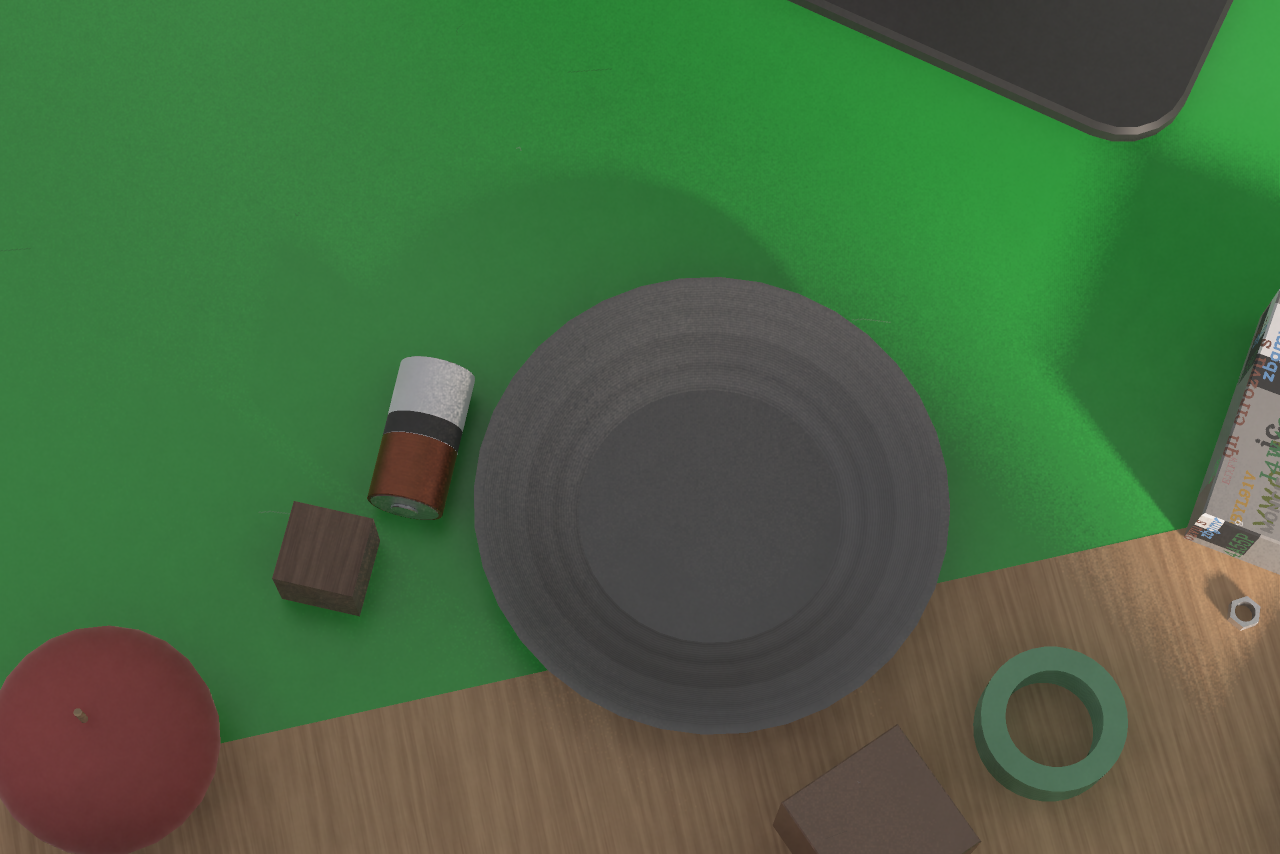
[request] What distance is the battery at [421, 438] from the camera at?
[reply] It's roughly 34.0 inches from the lens.
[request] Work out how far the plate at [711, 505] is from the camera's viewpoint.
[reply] Its depth is about 34.6 inches.
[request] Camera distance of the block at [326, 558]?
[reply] The depth is 33.4 inches.
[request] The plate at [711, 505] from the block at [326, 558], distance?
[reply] I get 5.2 inches.
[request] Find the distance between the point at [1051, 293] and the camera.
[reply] Approximately 35.8 inches.
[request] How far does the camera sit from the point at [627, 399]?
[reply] Close to 35.0 inches.
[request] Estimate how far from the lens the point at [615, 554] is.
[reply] Depth: 34.4 inches.
